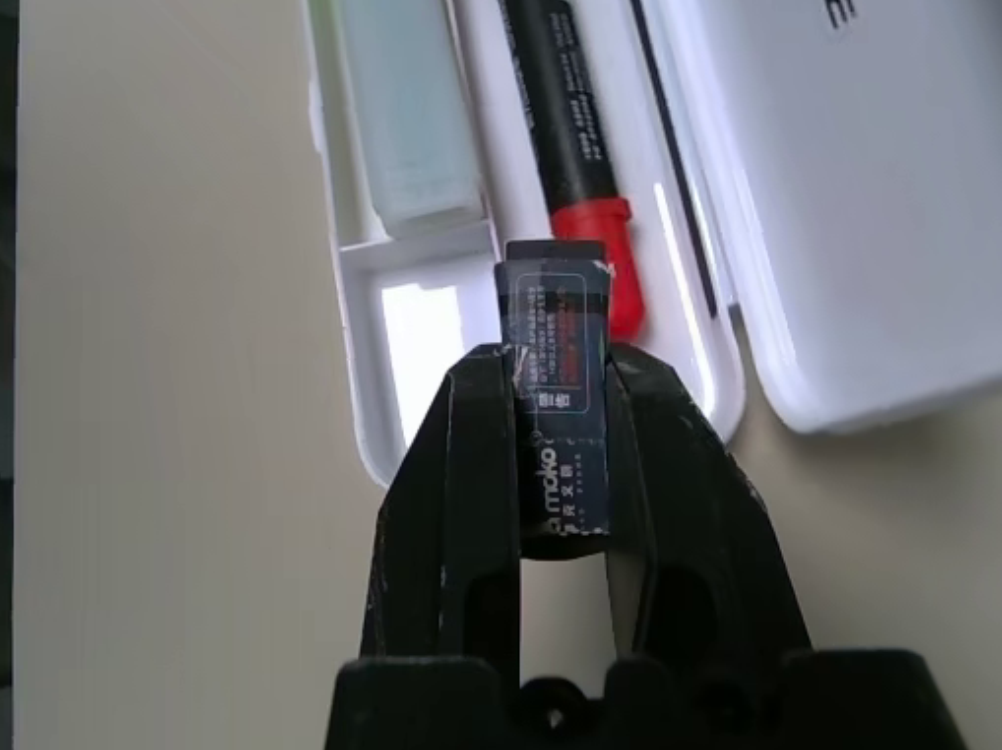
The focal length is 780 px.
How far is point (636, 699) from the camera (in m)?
0.060
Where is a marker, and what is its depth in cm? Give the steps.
Position in the image: (589, 209)
Edges: (528, 120), (595, 105)
Apparent size = √((595 - 528)² + (120 - 105)²) = 69 px
Physical size ≈ 1.7 cm
Distance = focal length × physical size / apparent size = 780 × 1.7 / 69 = 19.2 cm
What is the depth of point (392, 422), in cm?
18.3
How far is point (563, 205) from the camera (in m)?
0.179
